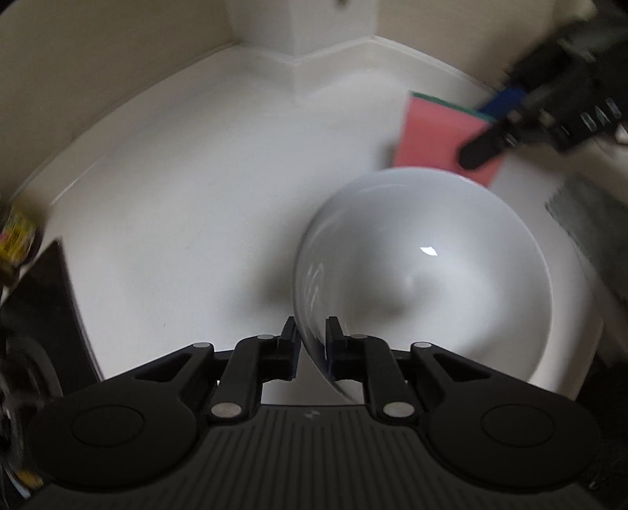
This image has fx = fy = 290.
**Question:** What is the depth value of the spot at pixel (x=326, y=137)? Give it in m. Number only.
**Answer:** 0.321

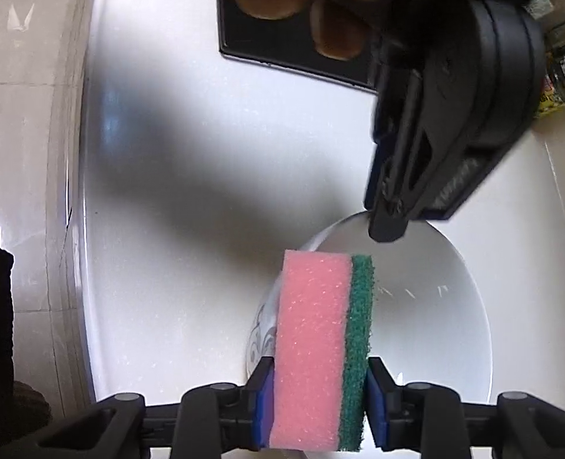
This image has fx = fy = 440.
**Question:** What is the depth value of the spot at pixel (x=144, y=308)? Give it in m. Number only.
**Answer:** 0.246

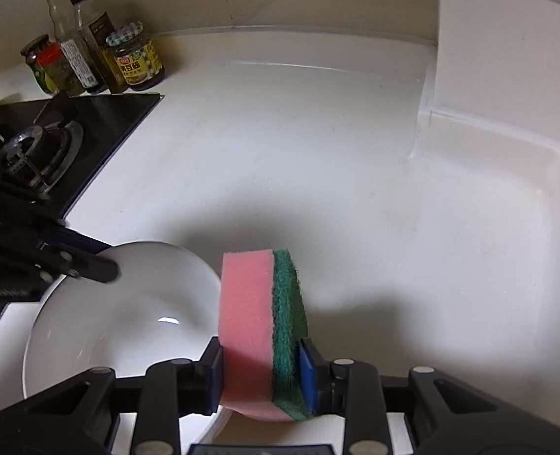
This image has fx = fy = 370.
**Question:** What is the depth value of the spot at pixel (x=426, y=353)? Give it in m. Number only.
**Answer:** 0.237

